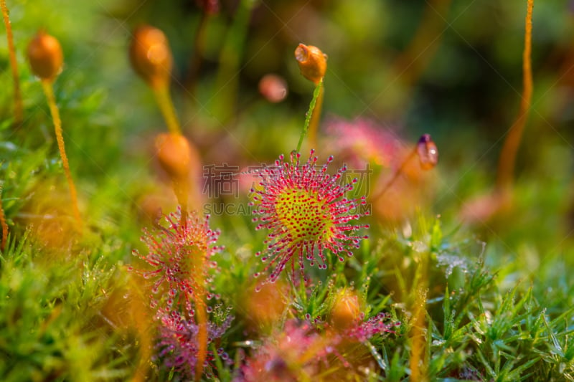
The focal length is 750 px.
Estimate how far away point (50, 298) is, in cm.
5.6
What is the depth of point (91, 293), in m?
0.06
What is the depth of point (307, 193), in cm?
6.0
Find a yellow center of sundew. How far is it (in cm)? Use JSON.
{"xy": [304, 216], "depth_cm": 5.9}
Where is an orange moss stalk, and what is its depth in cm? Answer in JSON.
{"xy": [47, 74], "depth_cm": 5.6}
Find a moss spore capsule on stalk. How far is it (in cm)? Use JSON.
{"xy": [151, 56], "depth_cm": 6.3}
